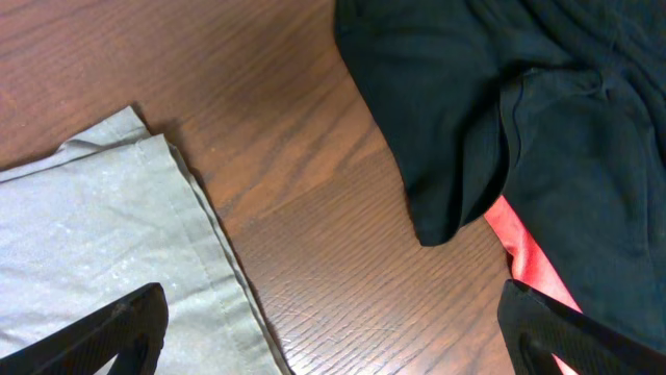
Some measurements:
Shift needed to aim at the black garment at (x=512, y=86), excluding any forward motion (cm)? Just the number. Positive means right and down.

[12.8, -3.7]

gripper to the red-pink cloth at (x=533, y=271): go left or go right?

right

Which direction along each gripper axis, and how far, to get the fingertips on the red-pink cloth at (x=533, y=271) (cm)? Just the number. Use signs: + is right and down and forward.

[15.1, 9.1, 13.1]

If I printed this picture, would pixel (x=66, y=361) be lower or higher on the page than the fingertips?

lower

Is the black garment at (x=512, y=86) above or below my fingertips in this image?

above

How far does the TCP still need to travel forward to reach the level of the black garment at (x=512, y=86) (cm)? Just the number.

17.3

